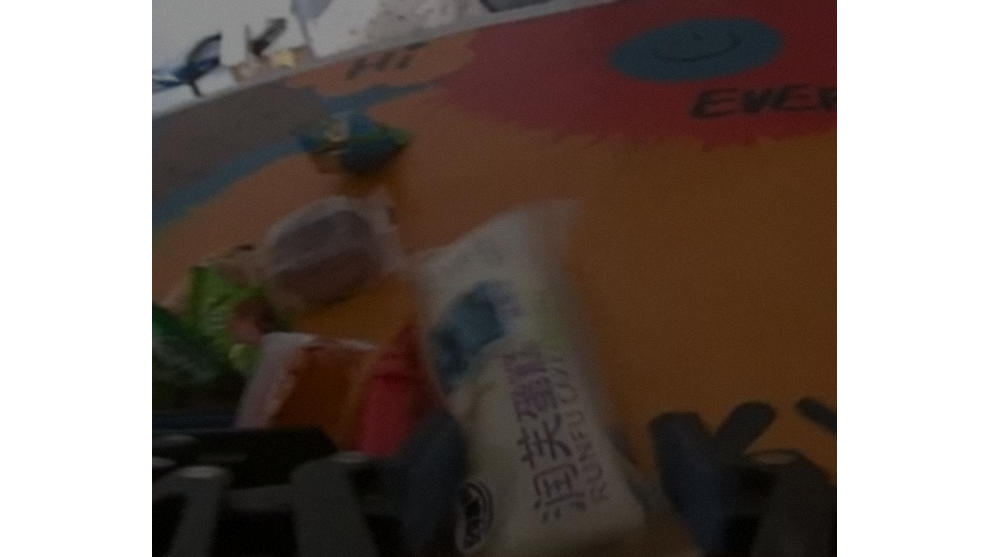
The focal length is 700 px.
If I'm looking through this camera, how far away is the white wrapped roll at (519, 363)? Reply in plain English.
Around 147 mm.

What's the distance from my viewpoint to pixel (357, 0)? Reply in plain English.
It's roughly 921 mm from the lens.

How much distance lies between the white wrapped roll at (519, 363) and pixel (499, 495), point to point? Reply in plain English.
31 mm

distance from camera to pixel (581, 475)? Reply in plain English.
Looks like 123 mm.

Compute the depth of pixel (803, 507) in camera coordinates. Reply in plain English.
I'd say 79 mm.

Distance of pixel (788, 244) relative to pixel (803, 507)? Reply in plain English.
Best guess: 153 mm.

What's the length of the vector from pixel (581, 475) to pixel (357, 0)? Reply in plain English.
They're about 928 mm apart.

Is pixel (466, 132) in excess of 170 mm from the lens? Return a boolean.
true

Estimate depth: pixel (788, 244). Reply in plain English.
Approximately 215 mm.

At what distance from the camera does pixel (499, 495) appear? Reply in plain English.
Looks like 125 mm.

